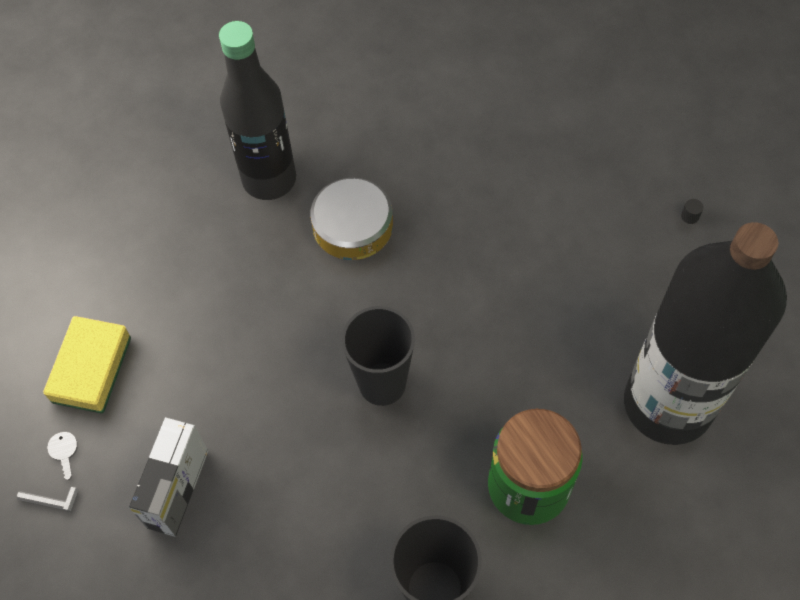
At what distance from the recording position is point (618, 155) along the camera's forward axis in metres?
1.180

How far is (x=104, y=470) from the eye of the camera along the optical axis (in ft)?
3.375

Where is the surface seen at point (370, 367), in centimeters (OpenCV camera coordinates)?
(-2.9, 6.7, 106.7)

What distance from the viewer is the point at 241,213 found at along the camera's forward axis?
3.794ft

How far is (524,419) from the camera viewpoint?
92.6 cm

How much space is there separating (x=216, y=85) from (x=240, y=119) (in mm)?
217

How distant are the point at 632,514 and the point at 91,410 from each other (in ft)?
1.727

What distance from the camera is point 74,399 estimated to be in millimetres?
1035

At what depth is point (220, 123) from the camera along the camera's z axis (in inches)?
47.68

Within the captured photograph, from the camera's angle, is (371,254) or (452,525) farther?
(371,254)

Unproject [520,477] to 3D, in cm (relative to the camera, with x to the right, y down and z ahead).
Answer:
(10.1, 14.8, 90.3)

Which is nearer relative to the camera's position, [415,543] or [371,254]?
[415,543]

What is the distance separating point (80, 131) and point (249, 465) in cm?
44.7

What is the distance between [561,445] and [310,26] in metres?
0.621

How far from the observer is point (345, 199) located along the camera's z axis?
1.120 m

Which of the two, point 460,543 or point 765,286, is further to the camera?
point 460,543

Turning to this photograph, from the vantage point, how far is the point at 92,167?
3.896ft
